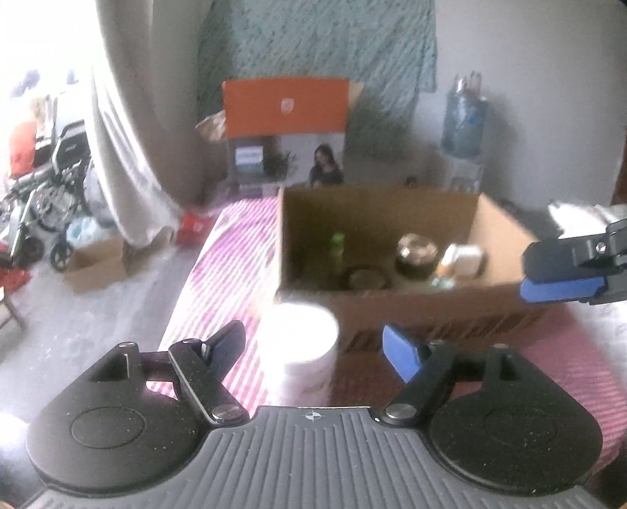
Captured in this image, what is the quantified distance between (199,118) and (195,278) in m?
1.39

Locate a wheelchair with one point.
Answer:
[42,195]

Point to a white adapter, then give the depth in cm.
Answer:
[466, 257], 37.1 cm

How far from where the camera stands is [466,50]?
126.4cm

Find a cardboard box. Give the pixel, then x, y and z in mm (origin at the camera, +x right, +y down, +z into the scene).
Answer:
(412, 313), at (74, 42, 213)

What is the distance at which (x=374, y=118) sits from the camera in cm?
153.5

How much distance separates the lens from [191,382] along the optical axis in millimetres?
74

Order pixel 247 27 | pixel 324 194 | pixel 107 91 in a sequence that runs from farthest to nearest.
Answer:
pixel 247 27 → pixel 107 91 → pixel 324 194

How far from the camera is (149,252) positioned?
120.8cm

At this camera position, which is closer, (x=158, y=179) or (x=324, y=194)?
(x=324, y=194)

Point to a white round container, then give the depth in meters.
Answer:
(299, 345), 0.170 meters

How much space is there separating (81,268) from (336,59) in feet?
5.33

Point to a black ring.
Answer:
(366,278)

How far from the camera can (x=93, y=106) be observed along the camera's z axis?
2.656ft

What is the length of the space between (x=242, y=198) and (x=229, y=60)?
919 millimetres

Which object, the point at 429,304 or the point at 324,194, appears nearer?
the point at 429,304

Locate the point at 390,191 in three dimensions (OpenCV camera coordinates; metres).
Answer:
(0.103, -0.090, 0.384)

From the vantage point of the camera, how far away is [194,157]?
1.36 meters

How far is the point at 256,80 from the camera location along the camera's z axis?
824 millimetres

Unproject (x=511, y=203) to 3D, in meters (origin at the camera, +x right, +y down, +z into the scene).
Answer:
(1.454, -0.403, 1.787)

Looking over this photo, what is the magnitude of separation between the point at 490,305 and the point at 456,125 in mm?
1542

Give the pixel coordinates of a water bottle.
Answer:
(464, 117)

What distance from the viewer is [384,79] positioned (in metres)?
1.41
